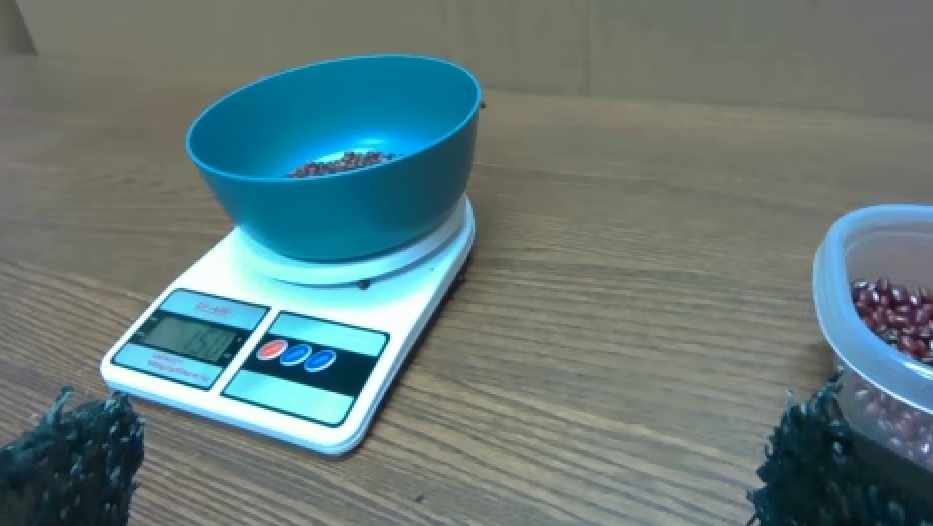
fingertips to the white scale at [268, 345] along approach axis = 20.0 cm
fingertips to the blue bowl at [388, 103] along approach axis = 36.4 cm
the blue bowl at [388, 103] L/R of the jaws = left
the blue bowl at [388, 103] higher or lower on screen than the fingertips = higher
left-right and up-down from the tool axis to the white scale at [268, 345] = left 10.0 cm and down 13.6 cm
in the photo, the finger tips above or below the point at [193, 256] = below
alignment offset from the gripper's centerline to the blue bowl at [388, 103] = left 5.2 cm and down 5.5 cm
